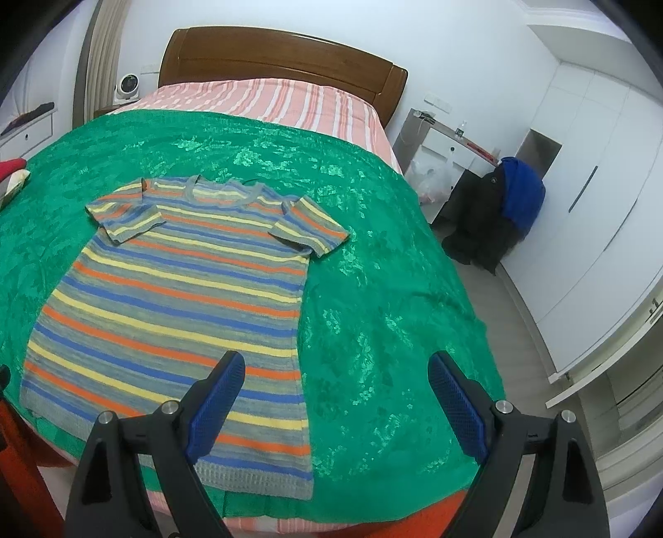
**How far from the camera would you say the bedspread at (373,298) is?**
15.5 inches.

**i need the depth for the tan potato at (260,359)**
I don't see any tan potato in this image.

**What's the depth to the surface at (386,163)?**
41.1 inches.

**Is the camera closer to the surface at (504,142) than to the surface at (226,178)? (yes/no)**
No.

